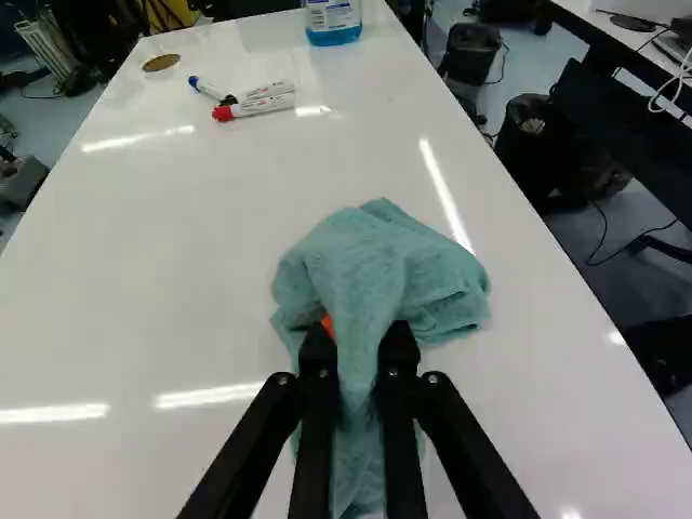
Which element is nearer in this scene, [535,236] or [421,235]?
[421,235]

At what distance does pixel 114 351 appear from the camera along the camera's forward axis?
213mm

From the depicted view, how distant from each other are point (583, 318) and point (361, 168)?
26.3cm

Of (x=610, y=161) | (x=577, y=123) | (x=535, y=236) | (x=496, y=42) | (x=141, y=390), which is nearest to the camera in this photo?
(x=141, y=390)

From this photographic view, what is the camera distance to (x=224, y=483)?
83 millimetres

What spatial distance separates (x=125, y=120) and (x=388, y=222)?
498 millimetres

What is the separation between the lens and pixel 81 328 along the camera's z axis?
0.741ft

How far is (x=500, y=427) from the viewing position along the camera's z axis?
172mm

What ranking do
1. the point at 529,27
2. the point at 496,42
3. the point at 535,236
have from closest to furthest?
the point at 535,236
the point at 496,42
the point at 529,27

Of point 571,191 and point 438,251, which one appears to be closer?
point 438,251

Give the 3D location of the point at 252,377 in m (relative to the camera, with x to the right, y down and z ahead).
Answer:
(-0.079, 0.083, 0.197)

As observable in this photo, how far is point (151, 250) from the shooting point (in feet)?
0.88

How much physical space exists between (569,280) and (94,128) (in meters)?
0.68

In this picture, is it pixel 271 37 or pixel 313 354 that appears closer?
pixel 313 354

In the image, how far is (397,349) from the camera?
133mm

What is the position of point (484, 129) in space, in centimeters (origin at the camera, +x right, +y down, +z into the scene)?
(80.6, -88.2, 160.3)

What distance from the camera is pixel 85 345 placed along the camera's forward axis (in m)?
0.22

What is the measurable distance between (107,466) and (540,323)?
13.20 inches

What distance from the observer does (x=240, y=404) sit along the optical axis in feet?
0.62

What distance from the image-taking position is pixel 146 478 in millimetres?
167

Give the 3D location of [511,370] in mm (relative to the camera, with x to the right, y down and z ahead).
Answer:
(116, 74, 190)

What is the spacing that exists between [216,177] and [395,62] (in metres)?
0.37

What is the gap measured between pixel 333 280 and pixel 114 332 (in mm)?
220
